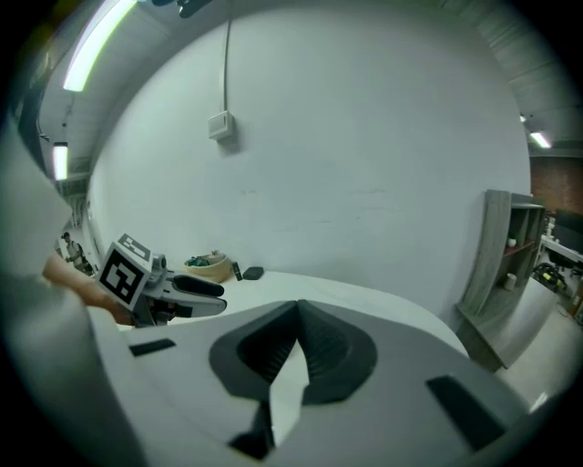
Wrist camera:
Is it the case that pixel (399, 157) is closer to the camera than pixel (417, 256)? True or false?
true
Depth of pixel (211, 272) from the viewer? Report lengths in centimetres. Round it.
48 centimetres
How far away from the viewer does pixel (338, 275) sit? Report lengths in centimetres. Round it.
51 centimetres
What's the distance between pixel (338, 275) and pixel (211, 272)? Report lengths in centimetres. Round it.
49 centimetres
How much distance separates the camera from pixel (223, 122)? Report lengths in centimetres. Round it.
38 centimetres
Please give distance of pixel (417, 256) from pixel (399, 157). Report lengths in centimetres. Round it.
38 centimetres
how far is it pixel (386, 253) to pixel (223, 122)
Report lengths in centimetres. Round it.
76 centimetres
